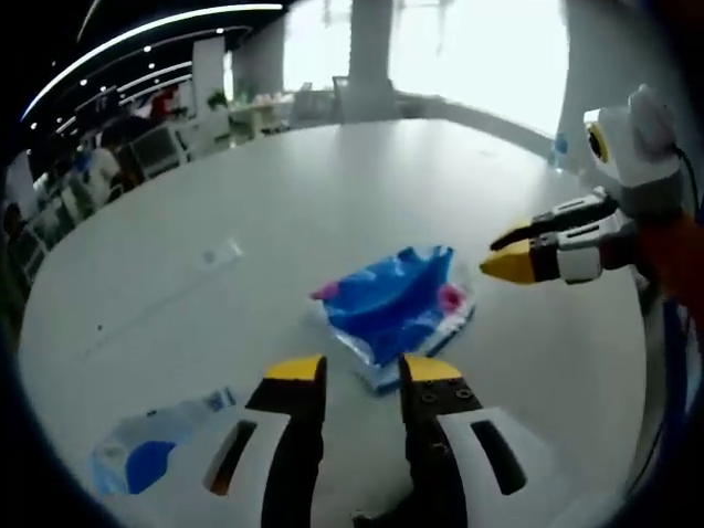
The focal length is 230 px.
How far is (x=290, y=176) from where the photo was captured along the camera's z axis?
17.30 inches

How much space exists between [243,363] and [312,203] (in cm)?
26.0

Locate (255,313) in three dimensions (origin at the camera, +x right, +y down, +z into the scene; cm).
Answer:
(-9.1, 4.7, 20.6)

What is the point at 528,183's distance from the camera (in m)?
0.52

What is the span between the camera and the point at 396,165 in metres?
0.50

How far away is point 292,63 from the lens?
2.69 metres

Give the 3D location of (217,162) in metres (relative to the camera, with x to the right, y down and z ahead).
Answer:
(-0.388, -0.284, 0.545)

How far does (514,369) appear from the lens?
0.16 metres

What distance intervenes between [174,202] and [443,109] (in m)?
2.12

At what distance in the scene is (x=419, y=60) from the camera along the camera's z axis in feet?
5.01

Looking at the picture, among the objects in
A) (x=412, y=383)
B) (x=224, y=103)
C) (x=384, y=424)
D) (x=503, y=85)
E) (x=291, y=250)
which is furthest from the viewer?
(x=224, y=103)

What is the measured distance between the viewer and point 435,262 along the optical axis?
196 mm

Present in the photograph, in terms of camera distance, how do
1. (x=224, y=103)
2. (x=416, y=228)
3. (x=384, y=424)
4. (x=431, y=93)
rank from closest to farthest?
(x=384, y=424)
(x=416, y=228)
(x=431, y=93)
(x=224, y=103)

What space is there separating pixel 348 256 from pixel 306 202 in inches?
5.64

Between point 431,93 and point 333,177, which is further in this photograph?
point 431,93

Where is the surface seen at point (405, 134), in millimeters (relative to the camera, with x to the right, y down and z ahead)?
(204, -506, 798)

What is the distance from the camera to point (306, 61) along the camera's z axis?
2.49 meters

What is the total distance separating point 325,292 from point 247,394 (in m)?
0.11

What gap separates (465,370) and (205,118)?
10.379 feet

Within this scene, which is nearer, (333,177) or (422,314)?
(422,314)

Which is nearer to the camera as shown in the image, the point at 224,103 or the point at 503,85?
the point at 503,85

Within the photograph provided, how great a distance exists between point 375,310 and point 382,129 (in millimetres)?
898

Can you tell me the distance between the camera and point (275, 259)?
0.26 m
